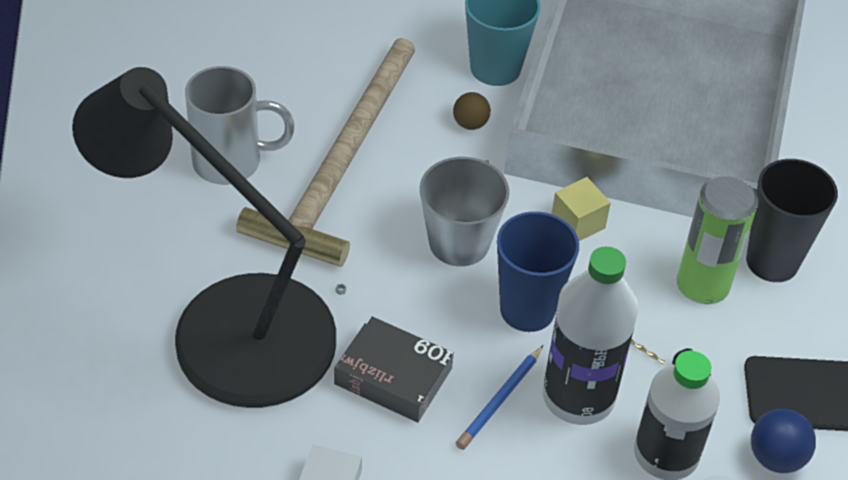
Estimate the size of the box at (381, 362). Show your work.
True size ≈ 9.1 cm
Edges: (348, 347), (438, 388)
Apparent size = √((438 − 348)² + (388 − 347)²) = 99 px
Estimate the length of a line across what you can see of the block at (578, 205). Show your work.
True size ≈ 5.8 cm
Edges: (563, 189), (601, 230)
Apparent size = √((601 − 563)² + (230 − 189)²) = 56 px
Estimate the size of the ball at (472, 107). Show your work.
True size ≈ 3.8 cm
Edges: (472, 92), (472, 129)
Apparent size = 129 − 92 = 37 px
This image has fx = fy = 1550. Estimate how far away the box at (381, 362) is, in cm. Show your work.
Depth = focal length × true size ÷ apparent size = 1550 × 9.1 ÷ 99 = 142.5 cm
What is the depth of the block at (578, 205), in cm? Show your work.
Depth = focal length × true size ÷ apparent size = 1550 × 5.8 ÷ 56 = 160.5 cm
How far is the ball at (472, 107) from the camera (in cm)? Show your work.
Depth = focal length × true size ÷ apparent size = 1550 × 3.8 ÷ 37 = 159.2 cm
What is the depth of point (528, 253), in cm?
146.6
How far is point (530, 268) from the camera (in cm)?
148.0
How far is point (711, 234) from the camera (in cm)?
142.0
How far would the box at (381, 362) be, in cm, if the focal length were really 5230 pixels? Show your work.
Depth = focal length × true size ÷ apparent size = 5230 × 9.1 ÷ 99 = 480.7 cm
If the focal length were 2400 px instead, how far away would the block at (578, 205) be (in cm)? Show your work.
Depth = focal length × true size ÷ apparent size = 2400 × 5.8 ÷ 56 = 248.6 cm
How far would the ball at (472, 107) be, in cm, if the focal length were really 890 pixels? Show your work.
Depth = focal length × true size ÷ apparent size = 890 × 3.8 ÷ 37 = 91.4 cm
